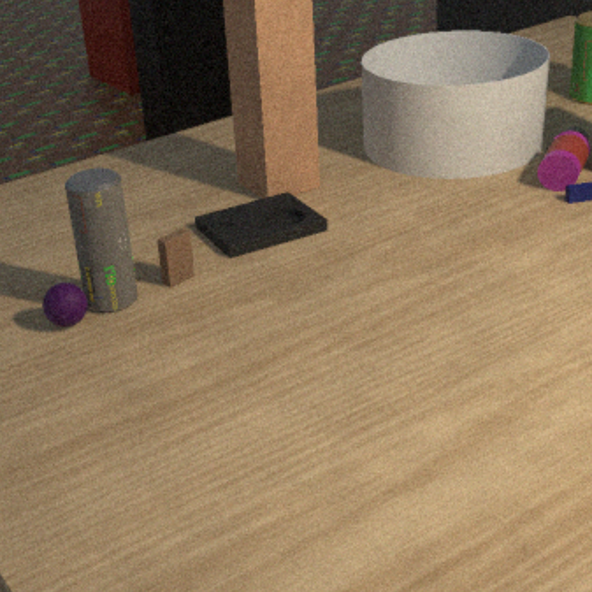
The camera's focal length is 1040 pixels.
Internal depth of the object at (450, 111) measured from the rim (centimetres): 10.9
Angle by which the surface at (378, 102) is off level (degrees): 89
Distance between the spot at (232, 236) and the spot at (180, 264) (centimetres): 8.9
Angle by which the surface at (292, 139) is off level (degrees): 90
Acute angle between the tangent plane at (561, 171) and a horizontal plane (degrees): 90
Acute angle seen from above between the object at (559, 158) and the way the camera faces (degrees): 24
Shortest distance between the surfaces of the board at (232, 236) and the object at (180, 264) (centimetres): 5.0
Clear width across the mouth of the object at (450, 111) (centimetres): 22.0
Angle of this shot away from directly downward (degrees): 61
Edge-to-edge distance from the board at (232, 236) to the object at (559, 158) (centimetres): 25.1
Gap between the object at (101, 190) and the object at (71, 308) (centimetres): 0.7
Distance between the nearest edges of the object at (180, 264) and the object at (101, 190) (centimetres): 3.0
